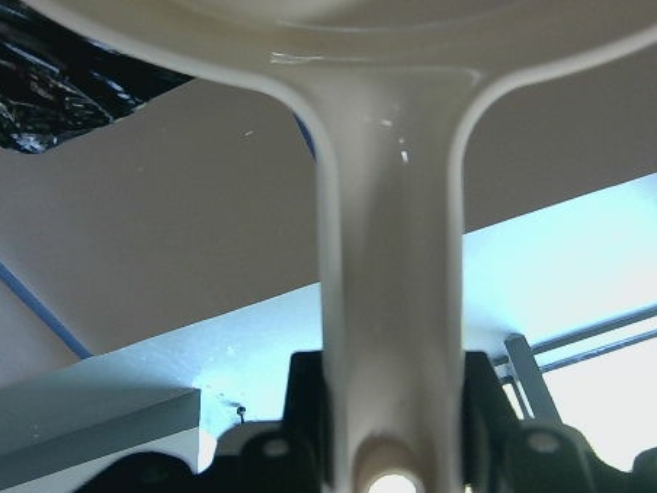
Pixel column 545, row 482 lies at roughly 10.0cm from the camera.
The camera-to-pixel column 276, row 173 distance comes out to 44.8cm.
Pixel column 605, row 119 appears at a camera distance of 45.4cm.
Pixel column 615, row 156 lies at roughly 47.7cm from the camera.
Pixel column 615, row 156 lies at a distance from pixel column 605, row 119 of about 3.5cm.
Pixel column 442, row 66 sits 15.0cm from the camera.
